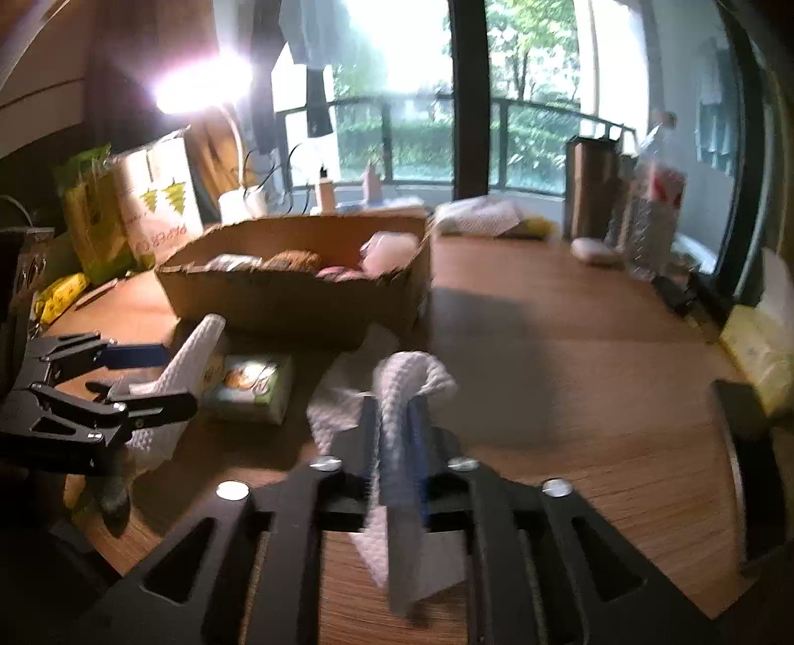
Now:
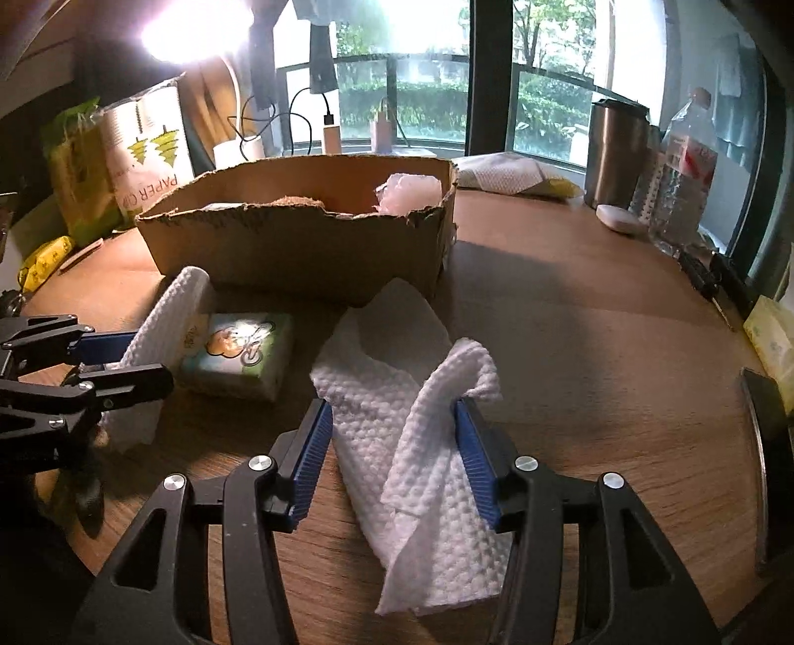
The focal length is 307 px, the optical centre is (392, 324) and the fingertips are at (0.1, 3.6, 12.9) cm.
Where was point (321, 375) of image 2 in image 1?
[314, 407]
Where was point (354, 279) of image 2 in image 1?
[343, 325]
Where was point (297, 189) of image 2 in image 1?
[294, 245]
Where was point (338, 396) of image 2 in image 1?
[325, 422]
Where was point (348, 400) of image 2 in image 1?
[332, 425]
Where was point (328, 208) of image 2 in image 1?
[321, 264]
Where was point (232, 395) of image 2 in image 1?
[245, 419]
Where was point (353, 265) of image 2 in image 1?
[340, 316]
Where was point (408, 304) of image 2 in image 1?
[386, 347]
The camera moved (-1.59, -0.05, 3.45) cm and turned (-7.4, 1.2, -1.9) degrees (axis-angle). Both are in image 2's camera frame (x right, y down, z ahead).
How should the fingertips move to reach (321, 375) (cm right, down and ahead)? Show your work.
Match in image 1: (314, 407)
Lens distortion: too large to triangulate
Depth by eye ≈ 14.2 cm
Right of the camera = (x - centre x) · depth / focal length = (321 - 392) · 14.2 / 307 = -3.3 cm
Down from the camera = (y - centre y) · depth / focal length = (375 - 324) · 14.2 / 307 = 2.4 cm
Offset = (right, down, depth) - fingertips = (-3.3, 2.4, 14.2) - (0.1, 3.6, 12.9) = (-3.4, -1.2, 1.3) cm
Would closing now pinch that exact spot? no
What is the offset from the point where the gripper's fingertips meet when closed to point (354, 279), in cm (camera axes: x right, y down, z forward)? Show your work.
Match in image 1: (343, 325)
Lens distortion: small
Without the rotation = (343, 325) rotated by (7.4, -1.2, 1.9) degrees = (337, 283)
Shift in x = 337 - 354 = -17 px
Pixels from centre = 337 - 392 = -55 px
Depth = (focal length · move right - pixels from centre · move ahead) / shift = (307 · (-1.59) - (-55) · 3.45) / (-17) = (-488.13 - (-189.75)) / (-17) = -298.38 / (-17) = 17.6 cm
Right of the camera = (x - centre x) · depth / focal length = (354 - 392) · 17.6 / 307 = -2.2 cm
Down from the camera = (y - centre y) · depth / focal length = (279 - 324) · 17.6 / 307 = -2.6 cm
Offset = (right, down, depth) - fingertips = (-2.2, -2.6, 17.6) - (0.1, 3.6, 12.9) = (-2.3, -6.2, 4.7) cm
Would closing now pinch that exact spot? no
